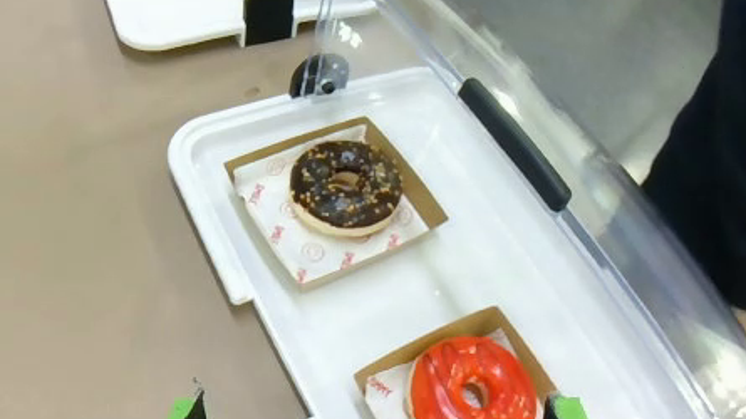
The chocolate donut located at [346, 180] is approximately 90 mm in width.
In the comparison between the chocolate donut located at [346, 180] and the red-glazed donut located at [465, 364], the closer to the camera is the red-glazed donut.
